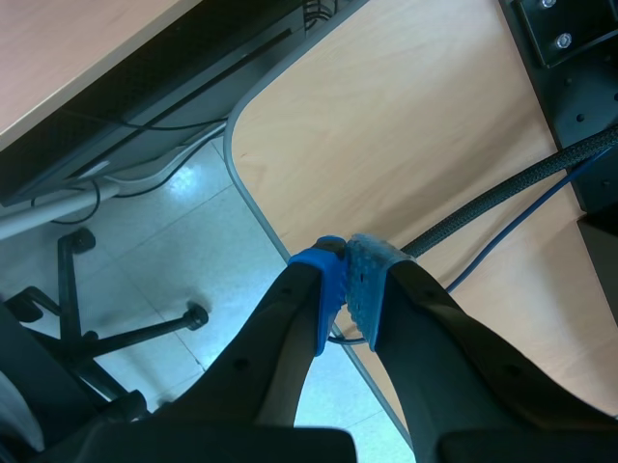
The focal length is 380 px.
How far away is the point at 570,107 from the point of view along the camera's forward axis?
29.4 cm

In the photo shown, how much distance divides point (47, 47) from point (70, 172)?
29.0cm

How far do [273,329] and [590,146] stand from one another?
29.3 cm

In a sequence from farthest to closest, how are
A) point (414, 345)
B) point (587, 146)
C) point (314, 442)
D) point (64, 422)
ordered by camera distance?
1. point (64, 422)
2. point (587, 146)
3. point (414, 345)
4. point (314, 442)

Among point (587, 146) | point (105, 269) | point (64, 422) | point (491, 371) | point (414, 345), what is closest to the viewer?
point (491, 371)

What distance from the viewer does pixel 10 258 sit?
1114mm

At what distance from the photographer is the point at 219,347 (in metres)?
1.189

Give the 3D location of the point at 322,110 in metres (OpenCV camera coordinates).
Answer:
(0.008, -0.102, 0.301)

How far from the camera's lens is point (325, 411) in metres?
1.194

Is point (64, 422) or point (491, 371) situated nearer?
point (491, 371)

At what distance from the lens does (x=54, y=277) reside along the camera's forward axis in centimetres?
112.7

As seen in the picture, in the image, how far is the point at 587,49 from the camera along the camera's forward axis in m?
0.280

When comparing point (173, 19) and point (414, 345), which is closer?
point (414, 345)

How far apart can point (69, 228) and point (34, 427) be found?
0.617 meters

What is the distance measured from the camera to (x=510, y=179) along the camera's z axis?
28.9cm

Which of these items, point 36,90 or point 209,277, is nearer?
point 36,90

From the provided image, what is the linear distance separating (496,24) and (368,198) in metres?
0.162

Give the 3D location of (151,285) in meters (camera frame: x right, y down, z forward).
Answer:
(-0.479, 0.138, 1.128)

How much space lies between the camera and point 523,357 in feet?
0.230

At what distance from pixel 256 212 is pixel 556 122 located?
0.830 feet

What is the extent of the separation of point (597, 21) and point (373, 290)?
0.300m

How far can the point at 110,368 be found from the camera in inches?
47.75

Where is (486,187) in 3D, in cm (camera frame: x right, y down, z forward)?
(14.7, -4.3, 32.0)
